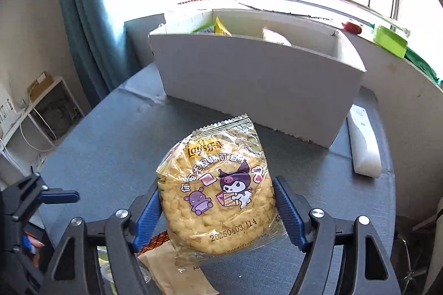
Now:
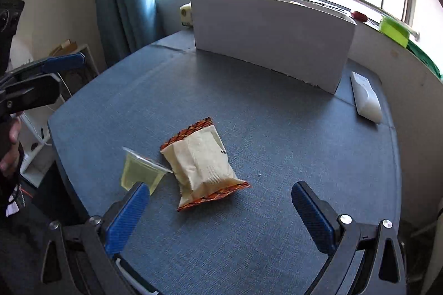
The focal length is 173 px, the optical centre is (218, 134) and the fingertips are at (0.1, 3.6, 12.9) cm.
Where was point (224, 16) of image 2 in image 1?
[190, 61]
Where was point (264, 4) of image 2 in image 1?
[238, 46]
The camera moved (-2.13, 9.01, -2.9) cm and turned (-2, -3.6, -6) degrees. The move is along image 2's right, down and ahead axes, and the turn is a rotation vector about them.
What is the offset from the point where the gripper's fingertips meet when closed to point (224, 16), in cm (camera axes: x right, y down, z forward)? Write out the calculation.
In image 1: (190, 61)
Lens distortion: too large to triangulate
Estimated depth ≈ 24.3 cm
Right of the camera ≈ 1.0 cm
Down from the camera ≈ -20.0 cm
From the fingertips = (right, down, depth) - fingertips = (1.0, -20.0, 24.3) - (0.1, 3.6, 12.9) = (0.9, -23.6, 11.4) cm
Is that point where the fingertips would close? no
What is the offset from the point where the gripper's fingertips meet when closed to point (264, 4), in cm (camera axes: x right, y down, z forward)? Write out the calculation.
In image 1: (238, 46)
Lens distortion: too large to triangulate
Estimated depth ≈ 18.8 cm
Right of the camera ≈ 6.6 cm
Down from the camera ≈ -18.5 cm
From the fingertips = (right, down, depth) - fingertips = (6.6, -18.5, 18.8) - (0.1, 3.6, 12.9) = (6.5, -22.1, 5.9) cm
Is that point where the fingertips would close? no
